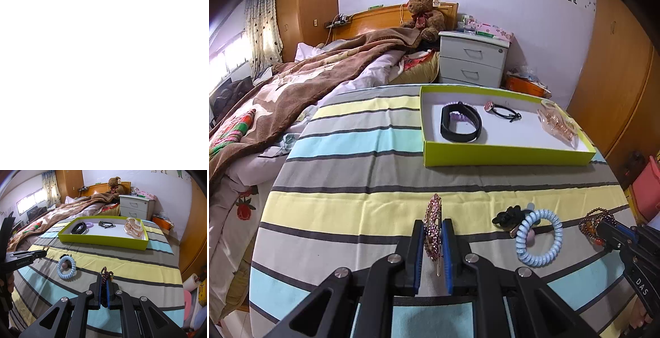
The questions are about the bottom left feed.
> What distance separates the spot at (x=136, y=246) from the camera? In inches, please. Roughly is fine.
Approx. 7 inches.
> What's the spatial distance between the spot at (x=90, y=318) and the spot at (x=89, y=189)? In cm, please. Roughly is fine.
Approx. 228 centimetres.
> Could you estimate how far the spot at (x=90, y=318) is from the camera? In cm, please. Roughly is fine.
Approx. 10 centimetres.
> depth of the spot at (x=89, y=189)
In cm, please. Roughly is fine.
Approx. 146 centimetres.
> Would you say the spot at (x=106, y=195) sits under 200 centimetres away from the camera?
Yes.
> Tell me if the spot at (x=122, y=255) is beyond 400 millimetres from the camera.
No.
